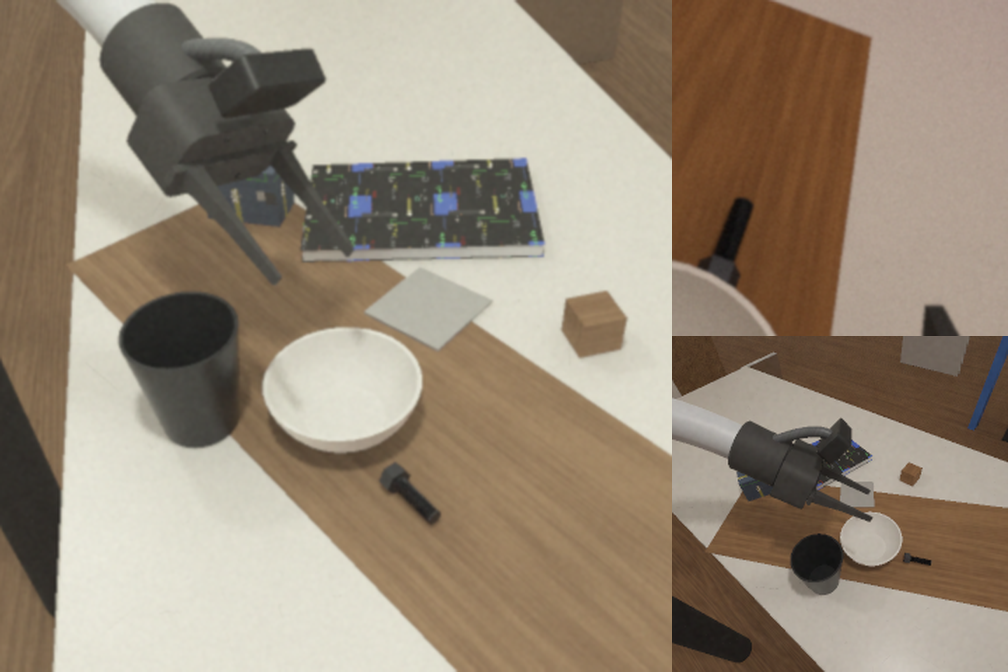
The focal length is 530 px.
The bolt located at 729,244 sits 0.267 meters from the camera.
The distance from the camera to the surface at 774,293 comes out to 0.278 meters.
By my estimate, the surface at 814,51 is 0.400 meters from the camera.
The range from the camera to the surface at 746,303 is 0.223 meters.
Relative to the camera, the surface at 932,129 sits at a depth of 0.397 meters.
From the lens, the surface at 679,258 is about 0.269 meters away.
